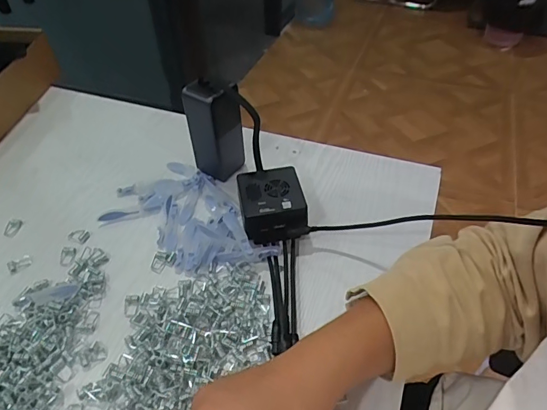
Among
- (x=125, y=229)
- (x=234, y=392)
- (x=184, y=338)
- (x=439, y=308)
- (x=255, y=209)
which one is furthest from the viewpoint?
(x=125, y=229)

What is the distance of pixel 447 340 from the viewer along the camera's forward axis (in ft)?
1.15

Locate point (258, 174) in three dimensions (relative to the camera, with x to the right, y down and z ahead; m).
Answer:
(-0.018, -0.037, 0.515)

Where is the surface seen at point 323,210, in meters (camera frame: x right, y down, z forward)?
(0.063, 0.006, 0.531)

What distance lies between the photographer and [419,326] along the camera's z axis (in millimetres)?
342

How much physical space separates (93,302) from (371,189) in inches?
14.24

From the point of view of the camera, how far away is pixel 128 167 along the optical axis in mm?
609

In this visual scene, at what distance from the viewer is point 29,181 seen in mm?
592

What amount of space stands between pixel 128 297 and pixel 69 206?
0.18 metres

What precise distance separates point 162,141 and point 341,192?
0.955ft

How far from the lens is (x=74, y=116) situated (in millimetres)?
694

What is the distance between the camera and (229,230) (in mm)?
485

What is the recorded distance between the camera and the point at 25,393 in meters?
0.37

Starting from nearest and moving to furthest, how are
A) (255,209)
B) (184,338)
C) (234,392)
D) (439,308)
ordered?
(234,392) < (439,308) < (184,338) < (255,209)

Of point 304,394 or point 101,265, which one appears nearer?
point 304,394

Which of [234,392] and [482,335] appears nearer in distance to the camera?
[234,392]

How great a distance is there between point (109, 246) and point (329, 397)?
1.052 ft

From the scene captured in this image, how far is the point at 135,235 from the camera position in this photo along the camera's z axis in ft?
1.68

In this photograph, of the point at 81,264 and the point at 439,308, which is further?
the point at 81,264

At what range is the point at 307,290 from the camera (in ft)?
1.48

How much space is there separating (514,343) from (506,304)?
0.05 m

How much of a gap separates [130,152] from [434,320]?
48.1 centimetres

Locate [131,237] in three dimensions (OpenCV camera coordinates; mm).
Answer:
(-172, 39, 510)
